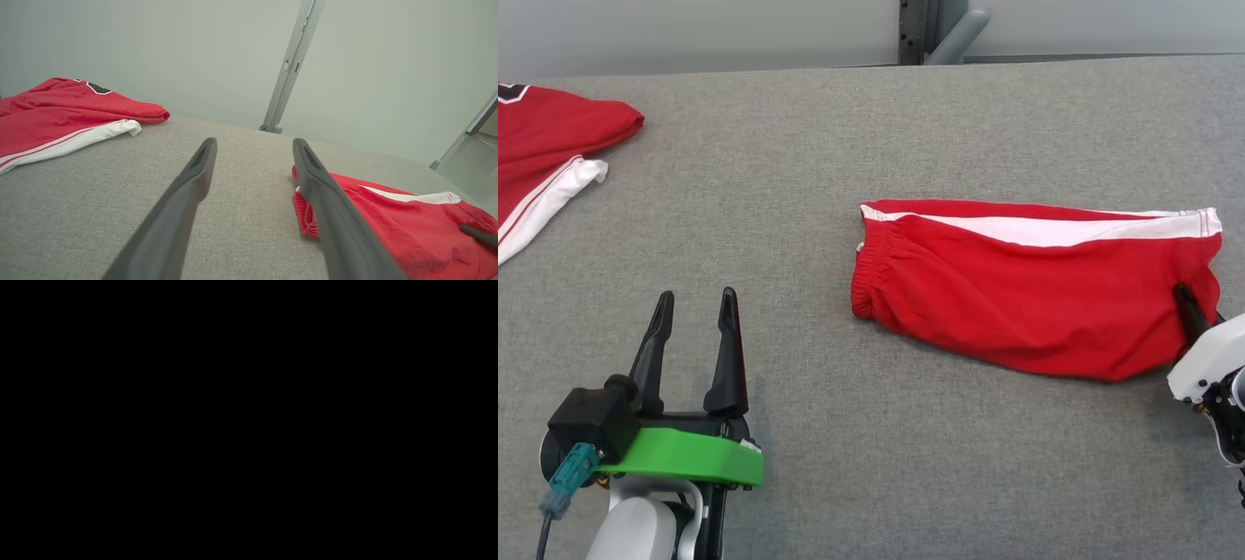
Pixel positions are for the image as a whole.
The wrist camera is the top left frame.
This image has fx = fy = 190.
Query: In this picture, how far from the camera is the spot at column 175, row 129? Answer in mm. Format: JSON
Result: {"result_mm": 355}
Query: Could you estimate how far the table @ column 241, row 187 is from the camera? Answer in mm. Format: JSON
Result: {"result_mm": 266}
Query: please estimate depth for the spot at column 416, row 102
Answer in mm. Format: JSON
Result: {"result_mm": 817}
